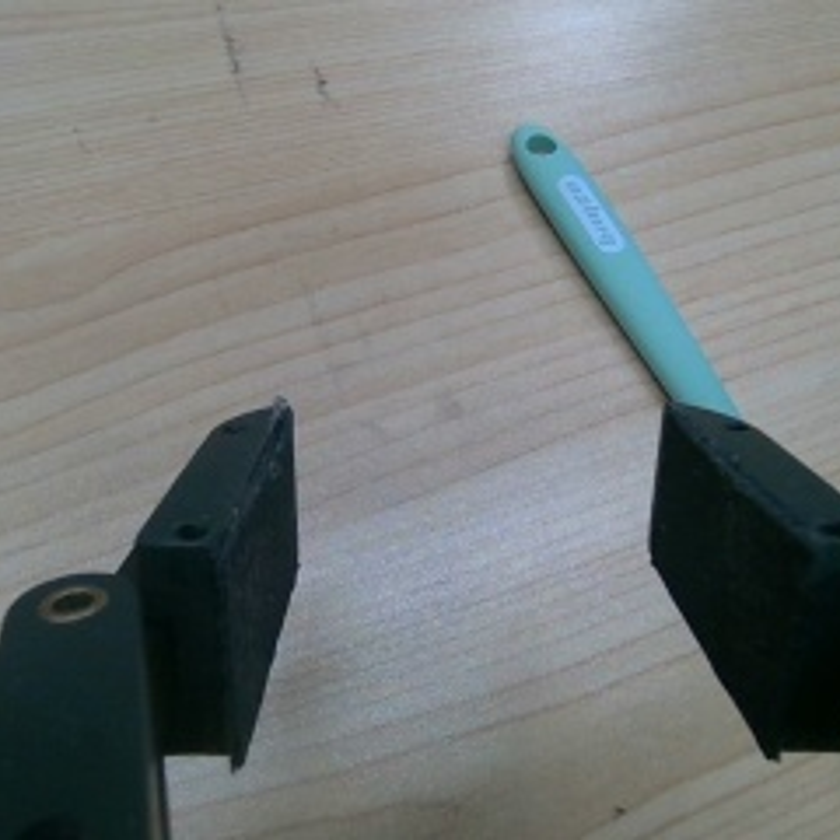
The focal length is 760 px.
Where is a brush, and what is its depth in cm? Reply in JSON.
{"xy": [617, 264], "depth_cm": 17.2}
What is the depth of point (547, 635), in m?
0.143
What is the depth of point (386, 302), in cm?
17.4
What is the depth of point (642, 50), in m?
0.216
